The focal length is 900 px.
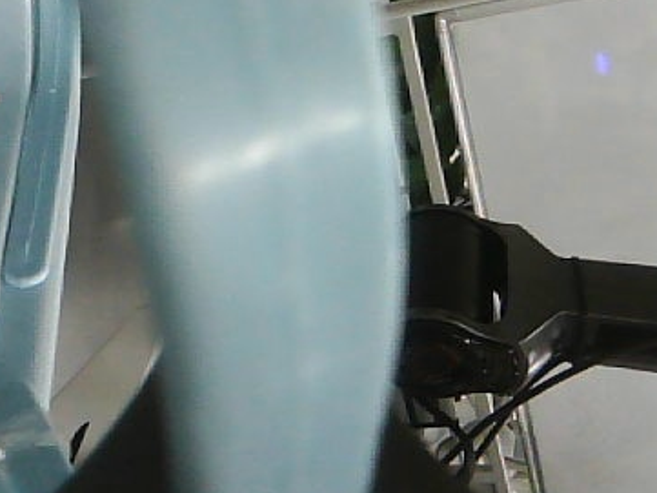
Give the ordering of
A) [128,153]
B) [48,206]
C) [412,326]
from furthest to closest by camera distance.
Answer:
[412,326]
[48,206]
[128,153]

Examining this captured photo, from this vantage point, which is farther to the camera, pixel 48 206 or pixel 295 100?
pixel 48 206

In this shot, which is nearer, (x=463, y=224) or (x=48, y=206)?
(x=48, y=206)

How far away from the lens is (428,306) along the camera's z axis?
469mm

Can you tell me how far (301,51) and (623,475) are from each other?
1.407 meters

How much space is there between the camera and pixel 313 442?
0.229ft

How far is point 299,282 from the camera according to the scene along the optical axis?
0.062 metres

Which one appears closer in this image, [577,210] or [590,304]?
[590,304]

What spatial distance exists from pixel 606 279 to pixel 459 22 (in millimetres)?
714

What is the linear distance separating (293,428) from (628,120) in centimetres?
115.8

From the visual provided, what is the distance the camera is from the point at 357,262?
64mm

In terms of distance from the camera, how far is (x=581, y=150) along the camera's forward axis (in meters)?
1.179

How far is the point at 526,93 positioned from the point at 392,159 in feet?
3.754

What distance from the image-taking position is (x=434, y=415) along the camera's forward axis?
1.645ft

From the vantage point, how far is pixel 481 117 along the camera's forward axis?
3.905 feet

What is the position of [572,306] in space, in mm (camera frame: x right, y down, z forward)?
(124, 30, 485)

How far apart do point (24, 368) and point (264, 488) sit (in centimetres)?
16.5

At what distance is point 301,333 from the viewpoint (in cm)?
6.4

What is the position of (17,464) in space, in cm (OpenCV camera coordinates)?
(-6.9, 4.8, 20.0)

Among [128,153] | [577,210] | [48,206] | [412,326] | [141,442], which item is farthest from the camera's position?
[577,210]

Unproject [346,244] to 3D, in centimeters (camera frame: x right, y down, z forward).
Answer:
(0.1, 0.0, 6.3)

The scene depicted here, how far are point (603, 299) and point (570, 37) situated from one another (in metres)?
0.713

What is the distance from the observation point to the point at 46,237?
0.251m
